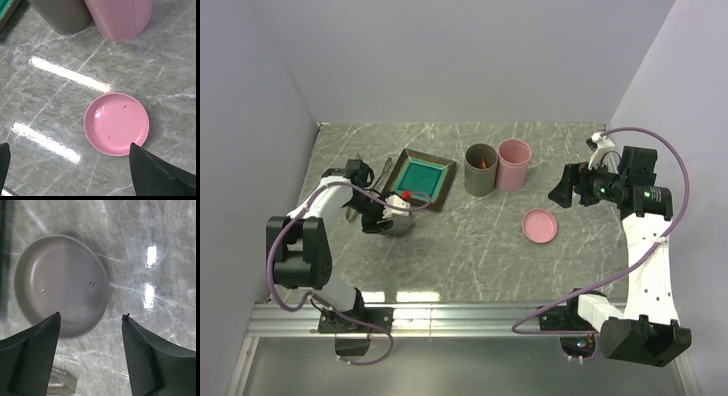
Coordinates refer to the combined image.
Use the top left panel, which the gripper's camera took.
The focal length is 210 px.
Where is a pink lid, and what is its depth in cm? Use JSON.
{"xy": [116, 123], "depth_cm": 38.2}
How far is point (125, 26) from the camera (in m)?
0.341
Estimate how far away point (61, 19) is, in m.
0.369
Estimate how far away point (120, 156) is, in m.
0.387
